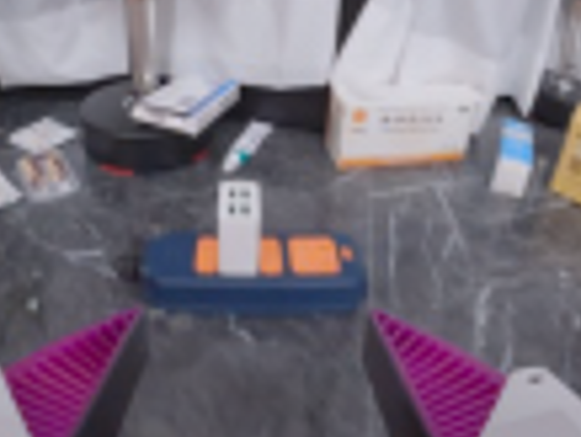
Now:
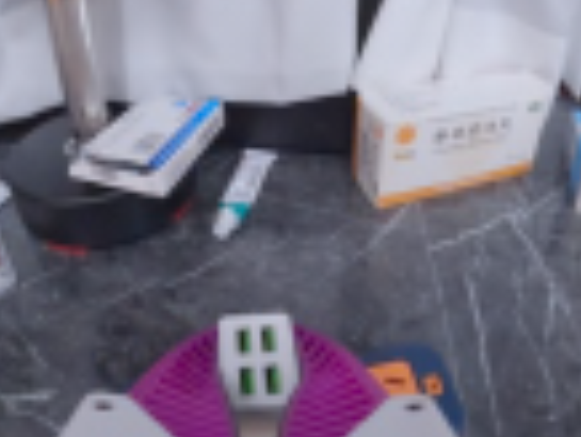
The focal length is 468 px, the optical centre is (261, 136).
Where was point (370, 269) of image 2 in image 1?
[324, 201]
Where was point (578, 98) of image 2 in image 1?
[524, 114]
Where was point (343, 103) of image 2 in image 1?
[322, 93]
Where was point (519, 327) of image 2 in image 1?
[422, 248]
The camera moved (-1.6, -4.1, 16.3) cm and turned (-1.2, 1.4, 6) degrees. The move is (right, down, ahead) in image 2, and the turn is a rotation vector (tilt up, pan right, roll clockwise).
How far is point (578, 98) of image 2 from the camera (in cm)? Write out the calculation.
In image 1: (524, 114)
Lens distortion: too large to triangulate
Depth ≈ 50.6 cm
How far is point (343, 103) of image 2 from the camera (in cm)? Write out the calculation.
In image 1: (322, 93)
Lens distortion: small
Corrected for the turn = (322, 93) rotated by (1.2, -1.4, -6) degrees = (305, 78)
Parallax in x = 305 − 343 = -38 px
Pixels from centre = 305 − 261 = 44 px
Depth = (focal length × move right − pixels from centre × move ahead) ÷ parallax = (468 × (-1.6) − 44 × 16.3) ÷ (-38) = (-748.8 − 717.2) ÷ (-38) = -1466 ÷ (-38) = 38.6 cm
